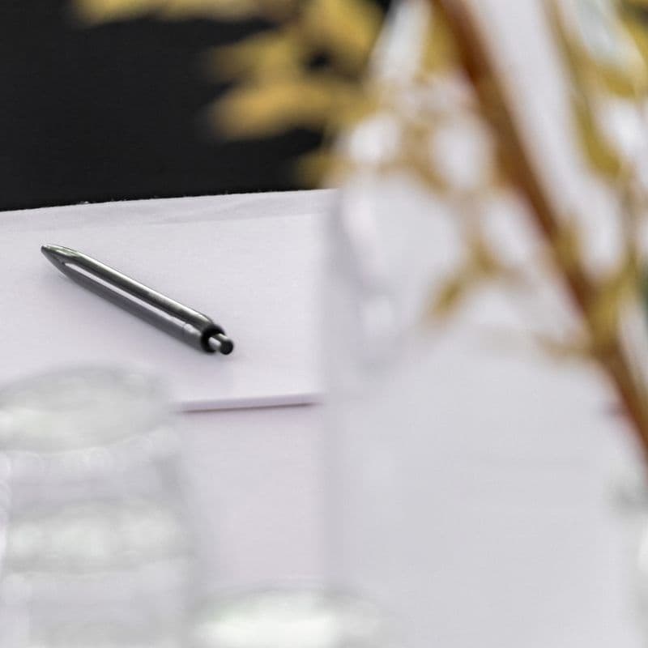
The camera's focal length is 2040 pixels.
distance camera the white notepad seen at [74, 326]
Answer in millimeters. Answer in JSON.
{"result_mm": 983}
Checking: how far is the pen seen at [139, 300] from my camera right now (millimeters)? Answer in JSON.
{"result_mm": 988}
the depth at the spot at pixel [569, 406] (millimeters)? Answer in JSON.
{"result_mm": 610}
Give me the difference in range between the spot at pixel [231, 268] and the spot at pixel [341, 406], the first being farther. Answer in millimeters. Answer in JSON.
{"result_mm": 399}
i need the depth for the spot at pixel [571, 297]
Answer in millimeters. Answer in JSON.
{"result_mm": 590}
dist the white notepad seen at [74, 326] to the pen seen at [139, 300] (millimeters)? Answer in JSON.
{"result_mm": 34}
